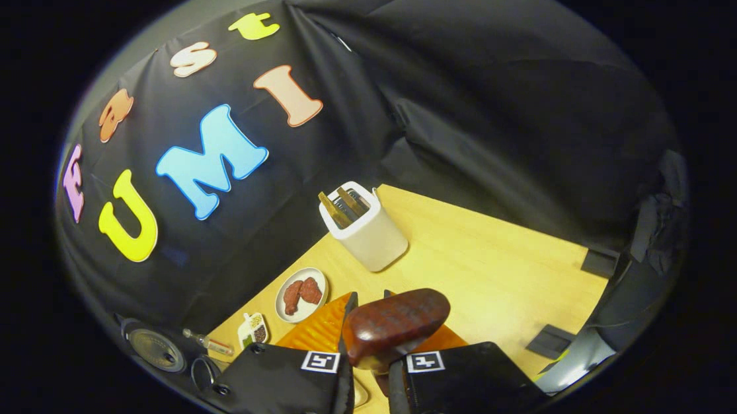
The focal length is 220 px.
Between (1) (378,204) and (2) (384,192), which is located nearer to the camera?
(1) (378,204)

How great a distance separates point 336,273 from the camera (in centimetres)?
56.3

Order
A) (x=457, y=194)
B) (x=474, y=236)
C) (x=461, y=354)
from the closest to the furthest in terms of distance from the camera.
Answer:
1. (x=461, y=354)
2. (x=474, y=236)
3. (x=457, y=194)

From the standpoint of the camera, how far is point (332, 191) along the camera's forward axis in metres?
0.85

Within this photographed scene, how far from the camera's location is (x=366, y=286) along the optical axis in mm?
475

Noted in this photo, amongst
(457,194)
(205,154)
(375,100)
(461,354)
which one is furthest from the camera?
(457,194)

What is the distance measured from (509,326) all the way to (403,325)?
33.4 cm

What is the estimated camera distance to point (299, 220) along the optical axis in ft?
2.58

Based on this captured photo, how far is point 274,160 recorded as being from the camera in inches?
27.65

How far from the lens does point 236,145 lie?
0.61 metres

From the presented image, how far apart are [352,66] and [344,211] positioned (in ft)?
2.55

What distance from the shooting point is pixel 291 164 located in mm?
740

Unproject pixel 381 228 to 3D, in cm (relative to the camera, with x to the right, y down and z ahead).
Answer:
(2.6, 5.2, 43.8)

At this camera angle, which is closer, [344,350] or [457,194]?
[344,350]

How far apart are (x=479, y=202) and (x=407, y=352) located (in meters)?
0.95

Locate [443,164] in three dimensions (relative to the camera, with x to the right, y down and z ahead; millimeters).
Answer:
(332, -215, 873)

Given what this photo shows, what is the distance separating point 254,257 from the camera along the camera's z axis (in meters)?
0.70

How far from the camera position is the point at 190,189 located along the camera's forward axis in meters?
0.54

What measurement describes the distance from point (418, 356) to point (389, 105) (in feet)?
3.29

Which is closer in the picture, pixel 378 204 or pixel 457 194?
pixel 378 204

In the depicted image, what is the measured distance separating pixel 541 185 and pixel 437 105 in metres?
0.55

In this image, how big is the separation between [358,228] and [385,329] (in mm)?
361

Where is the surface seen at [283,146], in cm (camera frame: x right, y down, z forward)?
(-31.8, -25.3, 71.2)
